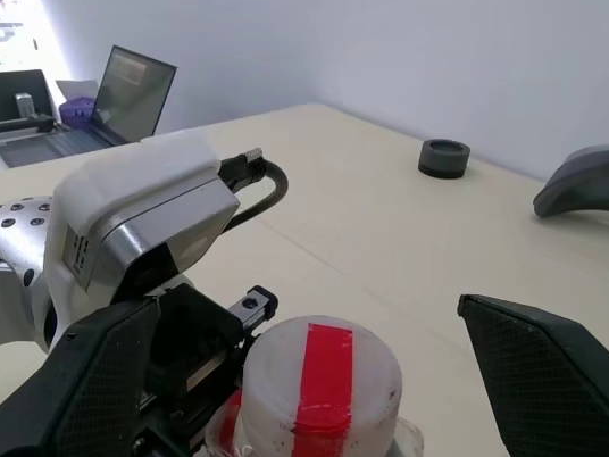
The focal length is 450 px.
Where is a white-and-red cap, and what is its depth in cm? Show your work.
Pixel: (322, 381)
Opposite edges: (243, 387), (397, 413)
Apparent span = √((397 − 243)² + (413 − 387)²) = 156 px
Physical span ≈ 3.6 cm
Distance = focal length × physical span ÷ apparent span = 450 × 3.6 ÷ 156 = 10.4 cm
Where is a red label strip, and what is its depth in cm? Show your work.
Pixel: (324, 405)
Opposite edges: (300, 393), (349, 400)
Apparent span = √((349 − 300)² + (400 − 393)²) = 49 px
Physical span ≈ 1.1 cm
Distance = focal length × physical span ÷ apparent span = 450 × 1.1 ÷ 49 = 10.1 cm
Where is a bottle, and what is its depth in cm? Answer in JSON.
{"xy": [311, 433], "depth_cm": 9.8}
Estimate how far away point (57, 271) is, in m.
0.127
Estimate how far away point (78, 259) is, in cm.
11.7
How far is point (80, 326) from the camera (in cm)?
7.9
